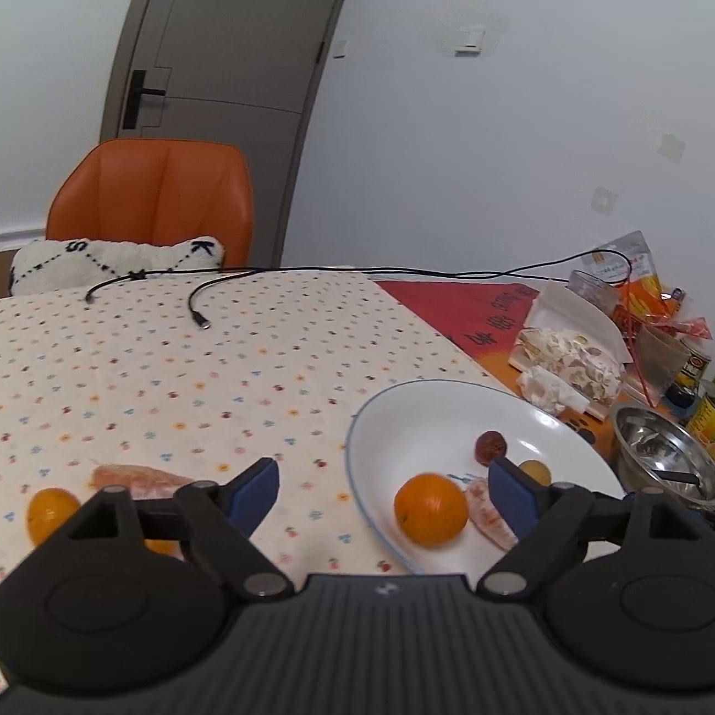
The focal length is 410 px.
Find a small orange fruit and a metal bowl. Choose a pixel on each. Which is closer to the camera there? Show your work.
Small orange fruit: pixel (430, 507), depth ~ 21.6 cm
Metal bowl: pixel (650, 445), depth ~ 35.4 cm
Depths: 21.6 < 35.4
Closer: small orange fruit
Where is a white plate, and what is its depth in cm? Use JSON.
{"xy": [424, 425], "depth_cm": 30.4}
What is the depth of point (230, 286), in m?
0.477
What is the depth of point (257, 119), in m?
1.400
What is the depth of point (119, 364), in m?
0.294
